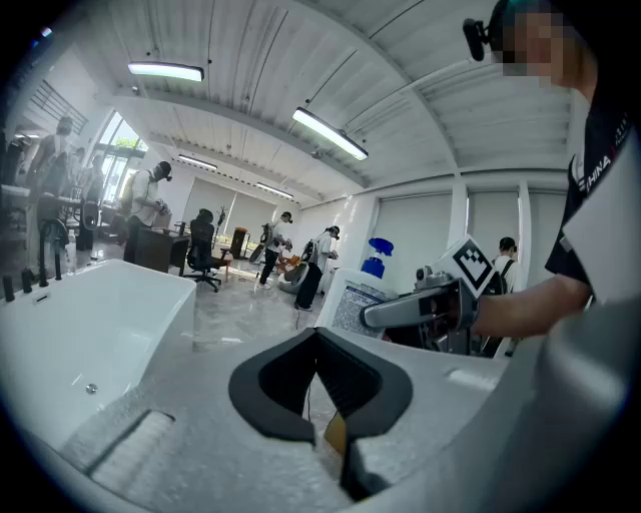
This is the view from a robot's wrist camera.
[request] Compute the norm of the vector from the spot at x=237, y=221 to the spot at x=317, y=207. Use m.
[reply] 3.1 metres
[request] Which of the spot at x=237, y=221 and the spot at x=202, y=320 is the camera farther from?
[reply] The spot at x=237, y=221
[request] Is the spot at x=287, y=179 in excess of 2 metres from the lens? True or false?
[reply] True
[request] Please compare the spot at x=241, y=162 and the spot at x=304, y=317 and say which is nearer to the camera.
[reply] The spot at x=304, y=317
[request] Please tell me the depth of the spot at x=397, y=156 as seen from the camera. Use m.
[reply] 2.1 metres
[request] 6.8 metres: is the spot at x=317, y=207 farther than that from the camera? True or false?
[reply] False
